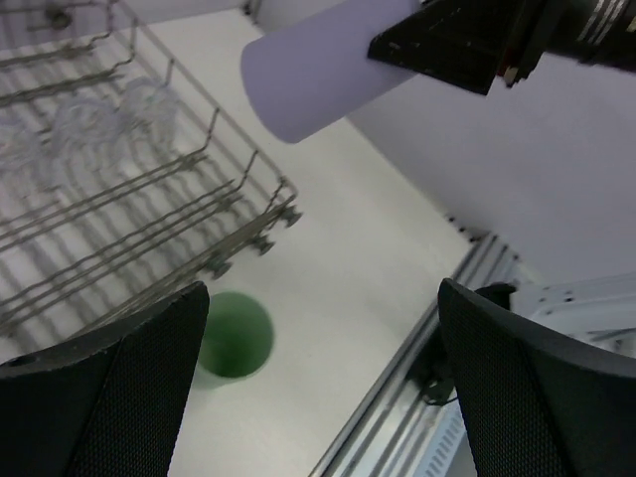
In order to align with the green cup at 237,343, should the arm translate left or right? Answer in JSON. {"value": "left"}
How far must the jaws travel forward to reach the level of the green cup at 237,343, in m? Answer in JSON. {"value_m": 0.103}
